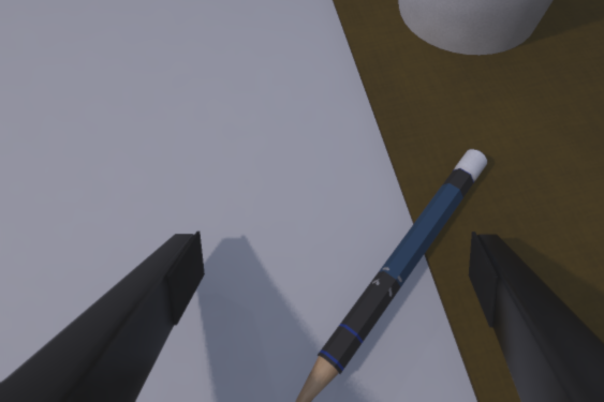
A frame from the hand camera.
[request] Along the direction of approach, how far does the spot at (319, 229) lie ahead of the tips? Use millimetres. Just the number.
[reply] 16
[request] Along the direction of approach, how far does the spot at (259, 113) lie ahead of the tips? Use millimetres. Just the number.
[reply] 56
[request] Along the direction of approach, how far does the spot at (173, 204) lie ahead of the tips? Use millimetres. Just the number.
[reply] 23
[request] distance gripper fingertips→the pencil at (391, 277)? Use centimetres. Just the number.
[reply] 1.8
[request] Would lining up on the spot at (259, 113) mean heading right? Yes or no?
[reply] No
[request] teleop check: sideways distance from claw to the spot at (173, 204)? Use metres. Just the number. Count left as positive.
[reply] 0.058
